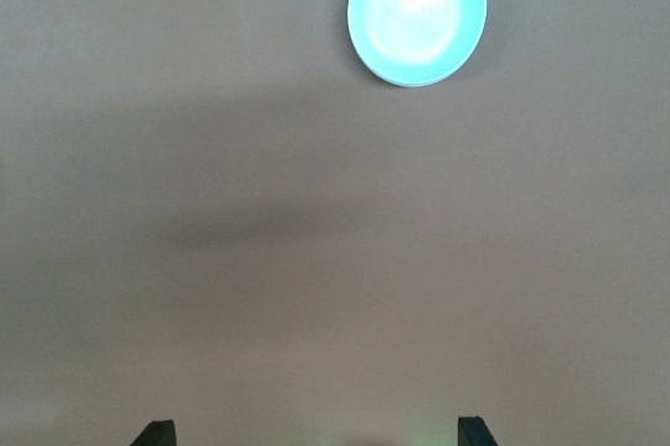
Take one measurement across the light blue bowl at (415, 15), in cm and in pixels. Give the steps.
Real size ≈ 12.2 cm
Edge pixels: (347, 20), (484, 20)
Size in the image = 484 - 347 = 137 px
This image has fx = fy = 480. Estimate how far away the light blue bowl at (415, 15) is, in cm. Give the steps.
Depth = focal length * real size / size in the image = 480 * 12.2 / 137 = 42.7 cm
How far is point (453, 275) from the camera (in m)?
0.559
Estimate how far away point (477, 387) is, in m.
0.628
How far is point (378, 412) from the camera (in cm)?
65.1
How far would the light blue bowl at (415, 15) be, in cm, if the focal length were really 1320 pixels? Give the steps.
Depth = focal length * real size / size in the image = 1320 * 12.2 / 137 = 117.5 cm
